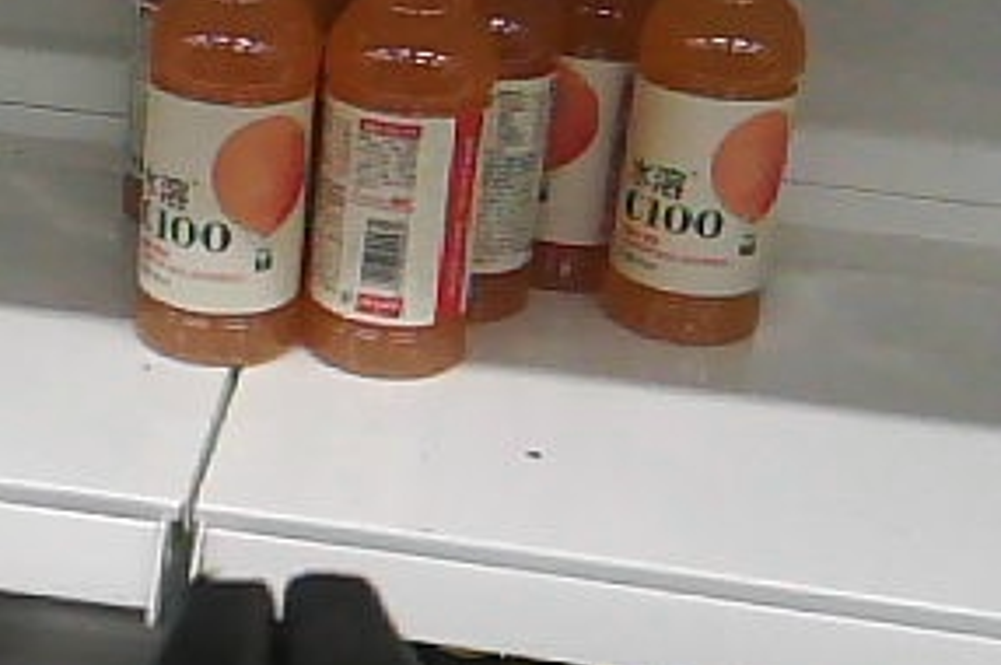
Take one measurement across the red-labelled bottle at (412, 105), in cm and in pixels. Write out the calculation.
True size ≈ 5.8 cm
Edge pixels: (324, 96), (484, 114)
Size in the image = sqrt((484 - 324)^2 + (114 - 96)^2) = 161 px
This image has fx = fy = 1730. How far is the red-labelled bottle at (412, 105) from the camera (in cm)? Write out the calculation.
Depth = focal length * true size / size in the image = 1730 * 5.8 / 161 = 62.3 cm
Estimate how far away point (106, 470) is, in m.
0.58
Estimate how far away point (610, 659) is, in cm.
54.7
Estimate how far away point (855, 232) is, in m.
0.83
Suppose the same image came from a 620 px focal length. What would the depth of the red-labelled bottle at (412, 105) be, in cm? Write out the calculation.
Depth = focal length * true size / size in the image = 620 * 5.8 / 161 = 22.3 cm
